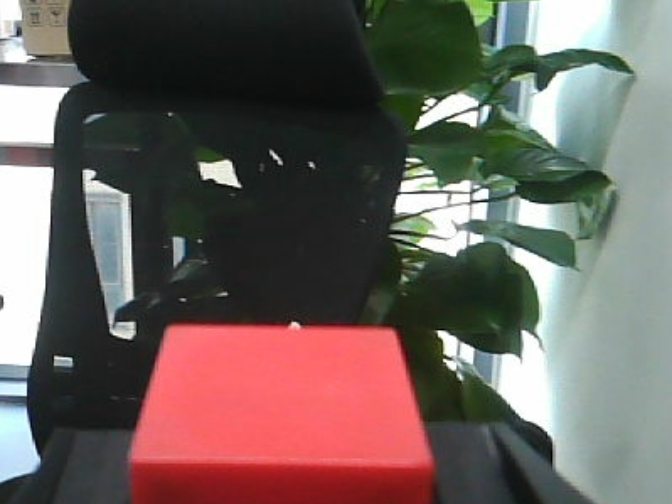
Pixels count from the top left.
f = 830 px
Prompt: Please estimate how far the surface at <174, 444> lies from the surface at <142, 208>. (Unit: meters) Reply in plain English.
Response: The real-world distance between the surface at <174, 444> and the surface at <142, 208> is approximately 0.946 meters.

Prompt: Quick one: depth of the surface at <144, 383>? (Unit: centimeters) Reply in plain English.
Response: The surface at <144, 383> lies at roughly 101.1 centimeters from the camera.

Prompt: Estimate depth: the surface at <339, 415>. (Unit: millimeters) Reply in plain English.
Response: Along the camera's viewing axis, the surface at <339, 415> is 106 millimeters out.

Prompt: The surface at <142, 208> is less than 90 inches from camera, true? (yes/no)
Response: yes

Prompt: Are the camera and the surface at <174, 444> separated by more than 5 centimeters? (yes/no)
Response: yes

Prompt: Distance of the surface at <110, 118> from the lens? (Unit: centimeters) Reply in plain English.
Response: From the lens, the surface at <110, 118> is about 99.8 centimeters away.

